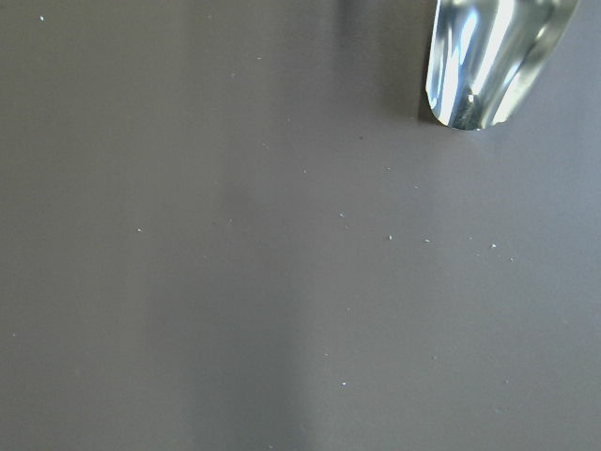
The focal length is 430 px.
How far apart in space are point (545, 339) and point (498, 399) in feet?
0.20

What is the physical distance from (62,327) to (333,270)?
228mm

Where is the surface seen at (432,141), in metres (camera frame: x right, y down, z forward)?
(0.105, -0.067, 0.350)

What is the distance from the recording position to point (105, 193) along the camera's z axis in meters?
0.36

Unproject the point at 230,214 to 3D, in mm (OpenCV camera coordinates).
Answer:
(-58, -8, 354)

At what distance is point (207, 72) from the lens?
1.175ft

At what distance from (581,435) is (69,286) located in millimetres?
426

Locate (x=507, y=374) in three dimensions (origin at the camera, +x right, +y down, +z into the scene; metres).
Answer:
(0.162, 0.118, 0.341)

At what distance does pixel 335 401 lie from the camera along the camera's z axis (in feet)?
1.13

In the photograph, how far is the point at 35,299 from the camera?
35.8 centimetres

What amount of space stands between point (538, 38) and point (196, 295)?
12.90 inches

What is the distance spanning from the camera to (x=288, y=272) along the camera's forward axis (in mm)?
350

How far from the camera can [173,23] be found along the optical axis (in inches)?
14.18

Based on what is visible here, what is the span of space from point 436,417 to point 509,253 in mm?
142

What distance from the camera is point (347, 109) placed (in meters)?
0.35

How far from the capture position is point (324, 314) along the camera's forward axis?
1.142 ft

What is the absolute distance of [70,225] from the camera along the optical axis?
35.9cm

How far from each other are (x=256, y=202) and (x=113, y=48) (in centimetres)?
17.7
